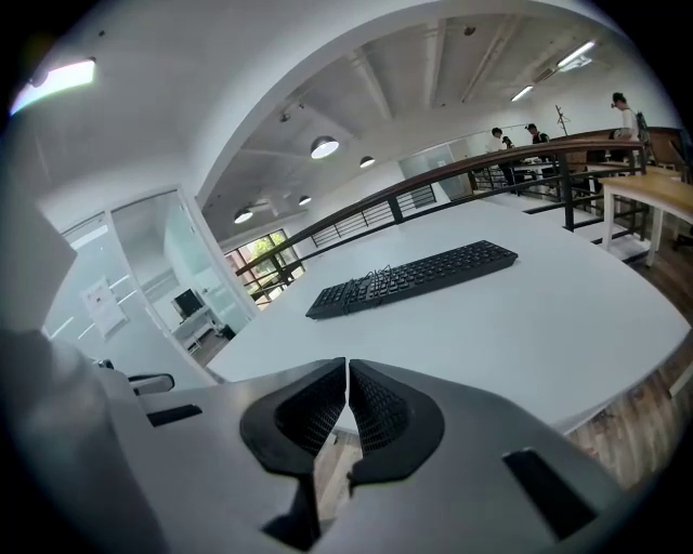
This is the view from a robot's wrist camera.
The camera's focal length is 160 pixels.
[request] What depth would a depth sensor at the camera report for the surface at (356, 181)? No need to be exact.
[reply] 6.0 m.
[request] Estimate the camera's range to the surface at (470, 166). No need to be exact.
[reply] 0.7 m.
[request] Depth reading at the surface at (292, 294)? No need to be exact.
[reply] 0.6 m.
[request] What's the length of the vector from the surface at (271, 159) to the surface at (356, 181)? No need to be exact.
[reply] 3.5 m.
[request] Any idea how far the surface at (439, 258) is from the surface at (292, 294)? No need to be exact.
[reply] 0.5 m.
[request] is the surface at (448, 192) closer than 3 m to the camera
(Y/N)
[reply] N.
[request] I'm trying to figure out if the surface at (325, 235) or the surface at (439, 258) is closer to the camera. Which?
[reply] The surface at (439, 258).
[request] what is distance of the surface at (271, 159) to the camera
No need to be exact.
[reply] 3.7 m.
